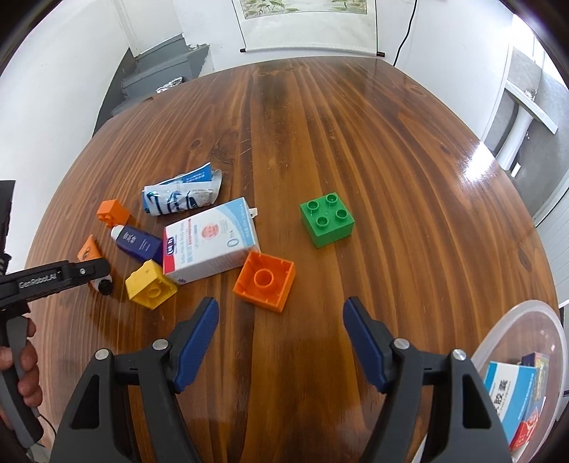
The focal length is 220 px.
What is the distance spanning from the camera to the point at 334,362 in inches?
4.86

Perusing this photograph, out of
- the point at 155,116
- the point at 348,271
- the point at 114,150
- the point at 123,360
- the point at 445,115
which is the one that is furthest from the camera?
the point at 155,116

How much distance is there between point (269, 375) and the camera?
0.408ft

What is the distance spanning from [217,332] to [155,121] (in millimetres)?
440

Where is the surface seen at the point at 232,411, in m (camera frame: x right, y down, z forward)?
(-0.032, 0.114, 0.113)

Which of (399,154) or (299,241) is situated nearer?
(299,241)

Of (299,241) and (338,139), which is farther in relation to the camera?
(338,139)

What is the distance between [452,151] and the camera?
200 mm

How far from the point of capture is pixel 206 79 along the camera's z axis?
1.471 ft

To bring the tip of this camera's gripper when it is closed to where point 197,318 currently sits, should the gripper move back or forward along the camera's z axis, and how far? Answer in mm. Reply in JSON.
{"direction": "back", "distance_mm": 37}

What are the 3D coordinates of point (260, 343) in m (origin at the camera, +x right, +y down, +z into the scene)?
(-0.013, 0.067, 0.136)

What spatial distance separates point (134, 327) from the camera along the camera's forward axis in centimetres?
15.0

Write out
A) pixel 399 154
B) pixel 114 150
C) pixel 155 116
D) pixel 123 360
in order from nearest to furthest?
pixel 123 360, pixel 399 154, pixel 114 150, pixel 155 116

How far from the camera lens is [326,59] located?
42.0 centimetres

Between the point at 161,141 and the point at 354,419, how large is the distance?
417 millimetres

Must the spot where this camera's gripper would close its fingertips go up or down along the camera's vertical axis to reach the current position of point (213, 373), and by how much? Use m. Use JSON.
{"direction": "down", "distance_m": 0.054}

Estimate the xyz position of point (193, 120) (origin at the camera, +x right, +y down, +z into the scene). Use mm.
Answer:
(-147, -208, 308)

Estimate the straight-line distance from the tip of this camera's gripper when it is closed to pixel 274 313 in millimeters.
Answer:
20

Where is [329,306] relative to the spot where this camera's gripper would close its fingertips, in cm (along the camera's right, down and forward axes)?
(3.2, 0.6, 1.3)

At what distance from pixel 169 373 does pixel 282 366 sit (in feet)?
0.28

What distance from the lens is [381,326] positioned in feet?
0.28

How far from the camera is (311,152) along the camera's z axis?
218 mm

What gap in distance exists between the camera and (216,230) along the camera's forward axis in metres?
0.15

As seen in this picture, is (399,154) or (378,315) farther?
(399,154)

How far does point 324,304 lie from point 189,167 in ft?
0.71

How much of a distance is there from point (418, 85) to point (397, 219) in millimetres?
413

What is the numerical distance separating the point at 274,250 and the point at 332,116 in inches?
8.18
